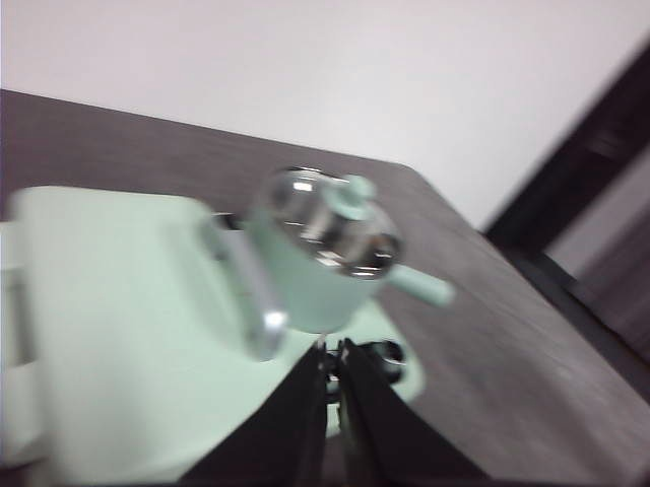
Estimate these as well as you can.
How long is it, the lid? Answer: close to 15.1cm
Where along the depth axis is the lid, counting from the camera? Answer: I'd say 44.6cm.
